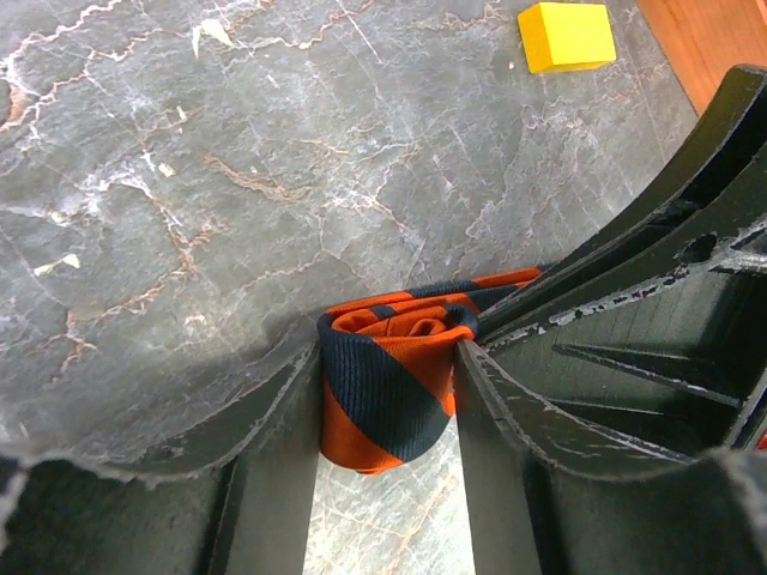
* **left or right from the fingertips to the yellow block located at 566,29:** right
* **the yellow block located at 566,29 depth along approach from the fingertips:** 139 millimetres
